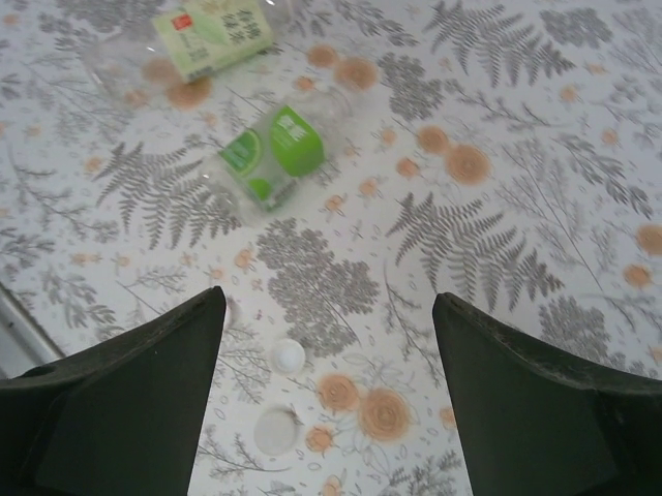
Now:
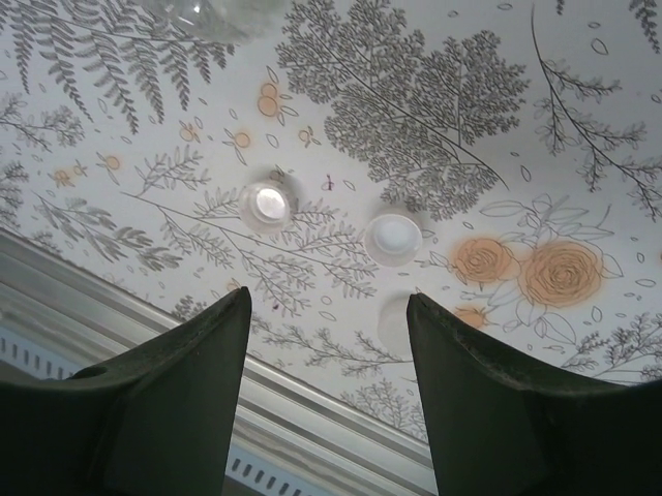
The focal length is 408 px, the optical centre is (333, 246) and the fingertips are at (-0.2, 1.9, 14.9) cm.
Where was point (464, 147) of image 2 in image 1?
[342, 316]
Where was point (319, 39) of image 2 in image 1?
[281, 239]
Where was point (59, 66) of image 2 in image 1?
[128, 201]
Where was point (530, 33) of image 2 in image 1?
[383, 269]
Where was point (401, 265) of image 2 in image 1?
[286, 383]
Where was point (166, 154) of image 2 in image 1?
[163, 267]
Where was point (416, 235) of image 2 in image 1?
[302, 362]
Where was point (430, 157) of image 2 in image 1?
[322, 316]
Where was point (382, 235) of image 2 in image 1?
[281, 355]
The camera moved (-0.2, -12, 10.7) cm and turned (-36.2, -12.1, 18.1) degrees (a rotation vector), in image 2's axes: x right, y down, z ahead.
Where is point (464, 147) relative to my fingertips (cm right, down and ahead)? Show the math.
In image 1: (342, 316)
Lens distortion: small
With the camera's turn undone = (342, 316) rotated by (36.2, 12.1, -18.1) degrees = (416, 21)
Disparity in y = 21 − 147 = -126 px
Pixels from centre = 21 − 246 = -225 px
Depth = (focal length × move down − pixels from centre × move ahead) / disparity = (408 × (-12) − (-225) × 10.7) / (-126) = (-4896 − (-2407.5)) / (-126) = -2488.5 / (-126) = 19.8 cm
Right of the camera = (x − centre x) × depth / focal length = (464 − 333) × 19.8 / 408 = 6.4 cm
Down from the camera = (y − centre y) × depth / focal length = (147 − 246) × 19.8 / 408 = -4.8 cm
From the fingertips = (right, down, depth) − fingertips = (6.4, -4.8, 19.8) − (-0.2, 1.9, 14.9) = (6.6, -6.7, 4.9) cm
Between the fingers? no
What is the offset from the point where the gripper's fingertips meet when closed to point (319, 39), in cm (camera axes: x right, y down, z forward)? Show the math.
In image 1: (281, 239)
Lens distortion: small
With the camera's turn undone = (281, 239) rotated by (36.2, 12.1, -18.1) degrees = (319, -50)
Disparity in y = -50 − 39 = -89 px
Pixels from centre = -50 − 246 = -296 px
Depth = (focal length × move down − pixels from centre × move ahead) / disparity = (408 × (-12) − (-296) × 10.7) / (-89) = (-4896 − (-3167.2)) / (-89) = -1728.8 / (-89) = 19.4 cm
Right of the camera = (x − centre x) × depth / focal length = (319 − 333) × 19.4 / 408 = -0.7 cm
Down from the camera = (y − centre y) × depth / focal length = (39 − 246) × 19.4 / 408 = -9.8 cm
From the fingertips = (right, down, depth) − fingertips = (-0.7, -9.8, 19.4) − (-0.2, 1.9, 14.9) = (-0.5, -11.7, 4.5) cm
Between the fingers? no
